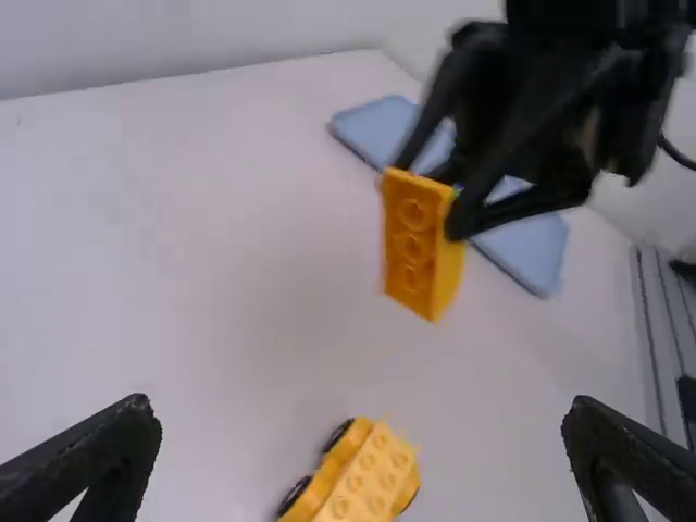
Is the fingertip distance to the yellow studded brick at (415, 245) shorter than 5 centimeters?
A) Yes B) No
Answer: B
